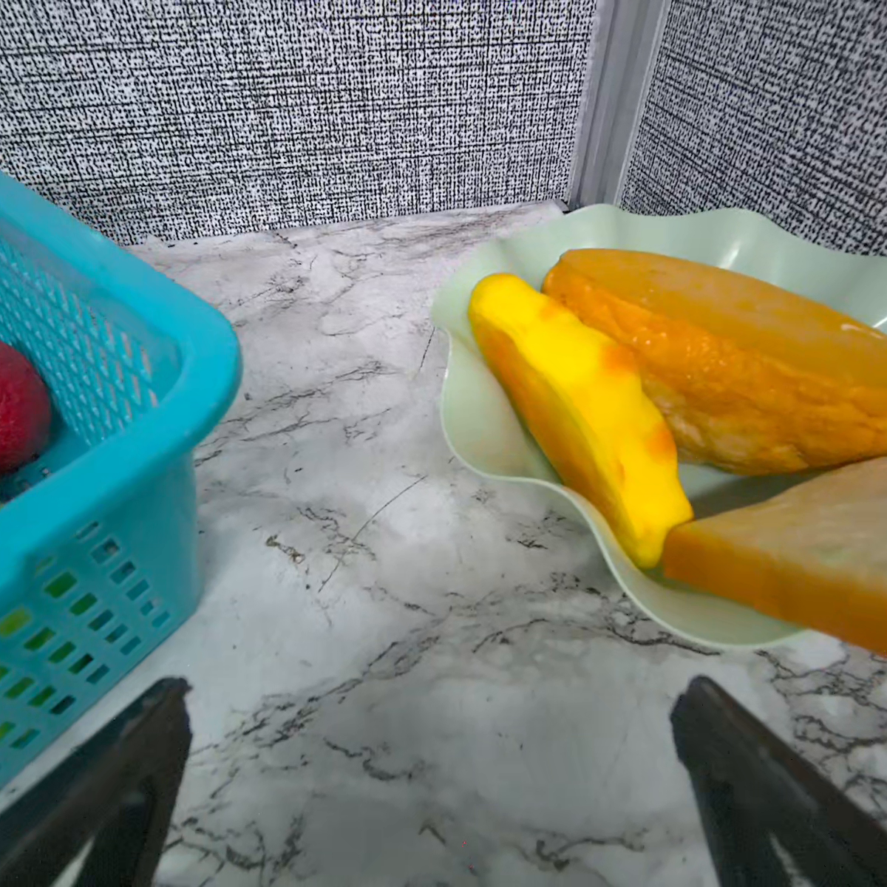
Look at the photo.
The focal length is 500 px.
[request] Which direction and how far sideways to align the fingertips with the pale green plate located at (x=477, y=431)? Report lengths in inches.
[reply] 0.5 right
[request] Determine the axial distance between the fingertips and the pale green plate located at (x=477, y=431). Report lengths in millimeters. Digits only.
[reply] 102
